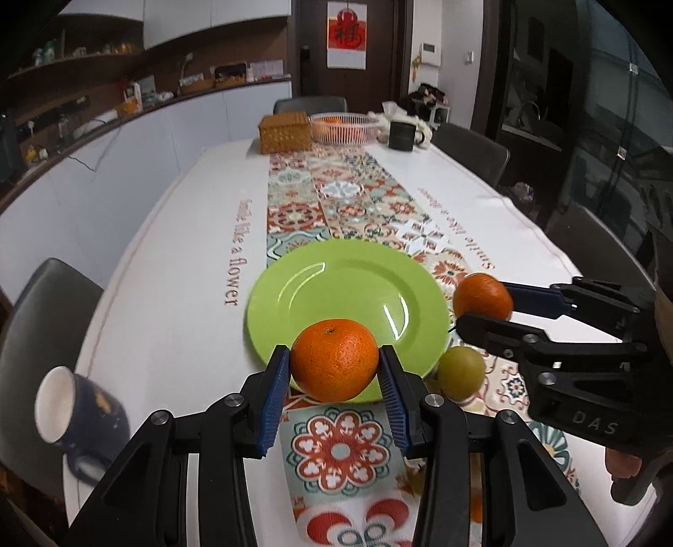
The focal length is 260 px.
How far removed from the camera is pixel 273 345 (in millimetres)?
243

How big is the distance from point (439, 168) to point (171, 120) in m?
1.724

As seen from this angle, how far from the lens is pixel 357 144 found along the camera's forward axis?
0.768 meters

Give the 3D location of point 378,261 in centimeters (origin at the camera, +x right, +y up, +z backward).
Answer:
(5.9, 3.3, -33.2)

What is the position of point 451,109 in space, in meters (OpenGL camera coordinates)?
(0.949, 1.423, -1.564)

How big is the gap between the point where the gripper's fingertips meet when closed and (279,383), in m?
0.040

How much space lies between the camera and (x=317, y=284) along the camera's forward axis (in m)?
0.314

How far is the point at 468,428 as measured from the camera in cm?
6.6

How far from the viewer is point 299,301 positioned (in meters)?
0.294

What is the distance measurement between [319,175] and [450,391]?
1.735ft

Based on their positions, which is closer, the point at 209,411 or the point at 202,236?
the point at 209,411

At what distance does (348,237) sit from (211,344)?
0.824ft

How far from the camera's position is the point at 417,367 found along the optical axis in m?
0.226

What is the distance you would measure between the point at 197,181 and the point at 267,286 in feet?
1.649

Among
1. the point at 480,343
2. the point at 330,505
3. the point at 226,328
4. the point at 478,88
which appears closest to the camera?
the point at 480,343

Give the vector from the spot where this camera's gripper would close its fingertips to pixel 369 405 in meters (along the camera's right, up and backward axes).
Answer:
(0.034, -0.075, -0.087)

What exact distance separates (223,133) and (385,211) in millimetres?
1589

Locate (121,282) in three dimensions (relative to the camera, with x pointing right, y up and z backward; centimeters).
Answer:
(-35.2, 0.5, -32.3)

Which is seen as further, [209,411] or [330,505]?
[330,505]

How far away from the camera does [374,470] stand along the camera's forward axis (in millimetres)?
176

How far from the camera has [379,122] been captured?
762mm

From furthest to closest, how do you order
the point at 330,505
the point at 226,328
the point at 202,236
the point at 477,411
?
1. the point at 202,236
2. the point at 226,328
3. the point at 477,411
4. the point at 330,505

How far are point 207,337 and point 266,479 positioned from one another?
16.7 cm

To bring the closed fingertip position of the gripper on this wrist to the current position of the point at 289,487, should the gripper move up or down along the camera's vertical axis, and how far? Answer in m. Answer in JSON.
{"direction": "down", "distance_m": 0.131}

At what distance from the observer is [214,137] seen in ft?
4.724

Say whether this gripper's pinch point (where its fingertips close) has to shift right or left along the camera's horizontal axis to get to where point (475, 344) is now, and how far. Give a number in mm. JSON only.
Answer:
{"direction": "right", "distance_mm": 74}
